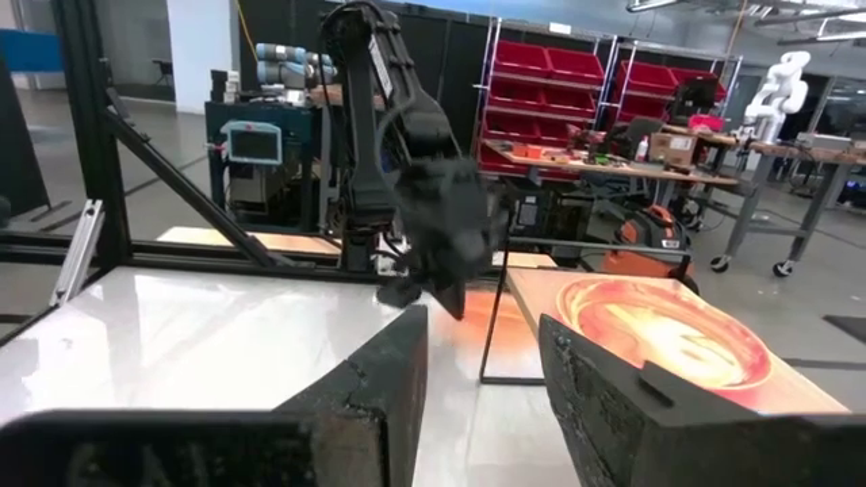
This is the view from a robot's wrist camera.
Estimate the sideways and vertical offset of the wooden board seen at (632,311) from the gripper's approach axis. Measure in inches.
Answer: 6 in to the right, 5 in down
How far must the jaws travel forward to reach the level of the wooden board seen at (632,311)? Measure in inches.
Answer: 10 in
